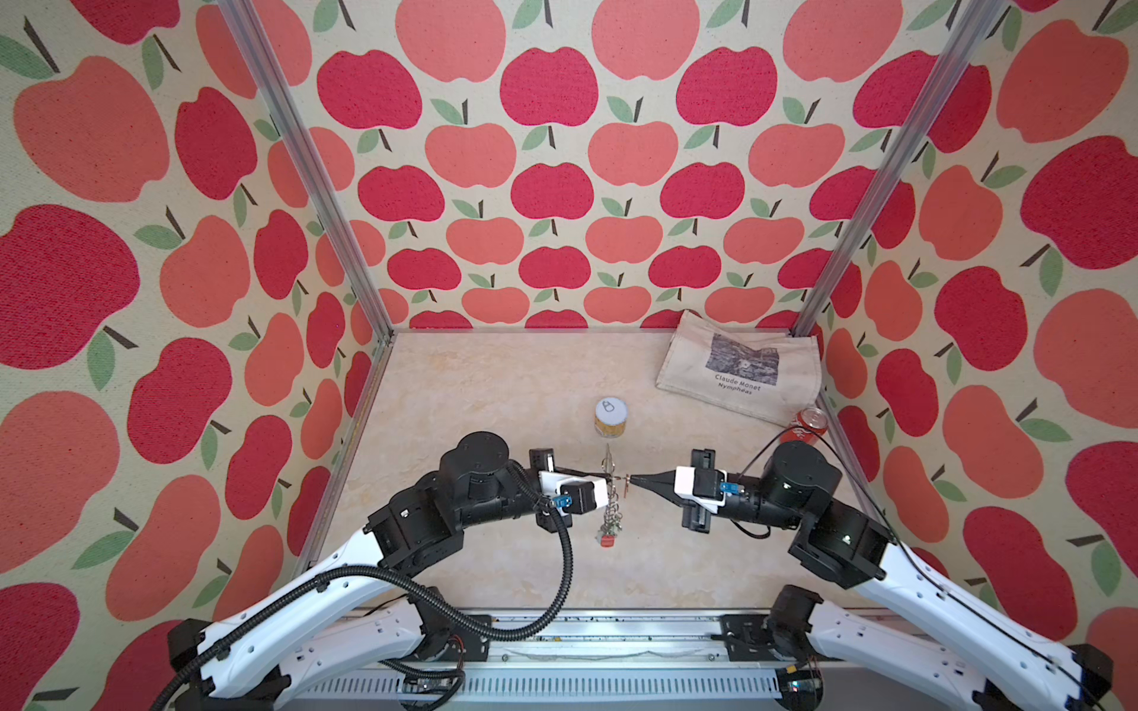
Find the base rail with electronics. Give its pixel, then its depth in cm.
(489, 660), 74.3 cm
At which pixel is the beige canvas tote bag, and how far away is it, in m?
(772, 375), 1.019 m
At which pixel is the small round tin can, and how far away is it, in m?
(611, 413), 0.995 m
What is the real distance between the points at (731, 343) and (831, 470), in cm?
69.8
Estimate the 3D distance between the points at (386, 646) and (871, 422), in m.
1.037
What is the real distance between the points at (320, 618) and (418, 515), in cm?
12.6
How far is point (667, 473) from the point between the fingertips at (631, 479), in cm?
4.9
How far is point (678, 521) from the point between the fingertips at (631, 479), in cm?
8.2
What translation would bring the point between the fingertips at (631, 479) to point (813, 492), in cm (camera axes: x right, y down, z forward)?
17.6, -1.5, -11.9
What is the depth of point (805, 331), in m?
1.243
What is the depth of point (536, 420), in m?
1.054
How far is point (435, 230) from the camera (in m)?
1.049
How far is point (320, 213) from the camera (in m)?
0.972
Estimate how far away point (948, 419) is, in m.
0.781
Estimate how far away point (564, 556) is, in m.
0.437
